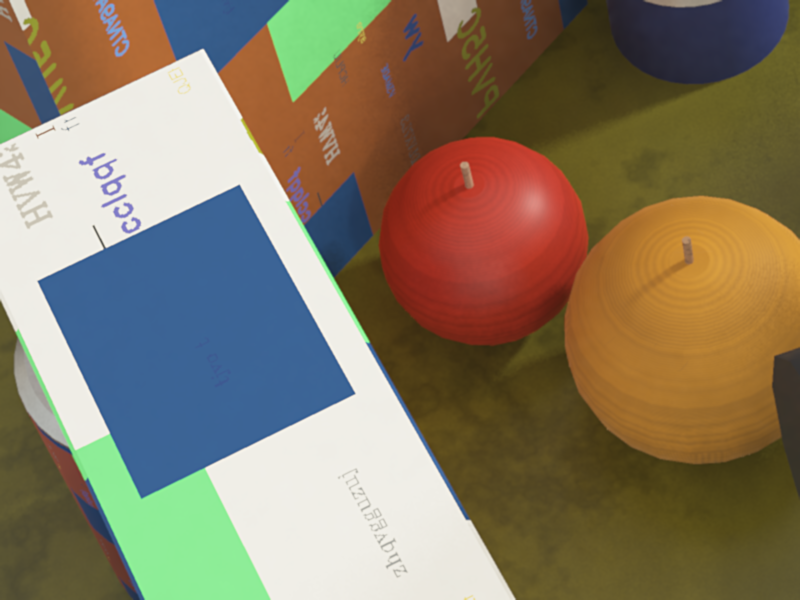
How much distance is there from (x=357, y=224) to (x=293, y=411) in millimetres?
375

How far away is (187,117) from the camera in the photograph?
0.53 metres

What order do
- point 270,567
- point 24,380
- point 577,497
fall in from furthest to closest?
point 577,497
point 24,380
point 270,567

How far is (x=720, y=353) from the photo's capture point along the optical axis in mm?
747

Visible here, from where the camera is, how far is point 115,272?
0.51m

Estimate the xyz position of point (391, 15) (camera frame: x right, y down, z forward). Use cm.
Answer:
(-0.3, -8.7, 81.3)

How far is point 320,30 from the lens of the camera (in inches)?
30.96

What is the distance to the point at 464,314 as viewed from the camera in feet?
2.63

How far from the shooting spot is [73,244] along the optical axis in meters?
0.52

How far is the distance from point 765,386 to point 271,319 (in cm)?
28.6

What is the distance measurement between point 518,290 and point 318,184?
75 millimetres

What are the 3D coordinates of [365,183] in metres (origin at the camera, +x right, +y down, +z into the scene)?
(-0.011, -0.037, 0.849)

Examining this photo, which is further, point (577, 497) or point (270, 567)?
point (577, 497)

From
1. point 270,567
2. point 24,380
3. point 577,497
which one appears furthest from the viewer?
point 577,497

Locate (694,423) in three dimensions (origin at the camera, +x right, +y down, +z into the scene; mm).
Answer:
(83, 35, 756)

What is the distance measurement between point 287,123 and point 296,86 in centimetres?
1.2

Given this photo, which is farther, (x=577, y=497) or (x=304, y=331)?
(x=577, y=497)

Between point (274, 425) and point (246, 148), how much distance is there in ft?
0.21

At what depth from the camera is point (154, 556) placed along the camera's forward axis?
1.552ft

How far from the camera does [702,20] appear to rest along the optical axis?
854 millimetres

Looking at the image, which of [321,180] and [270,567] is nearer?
[270,567]

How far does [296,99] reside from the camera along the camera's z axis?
79.4 centimetres

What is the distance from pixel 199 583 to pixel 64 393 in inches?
1.98
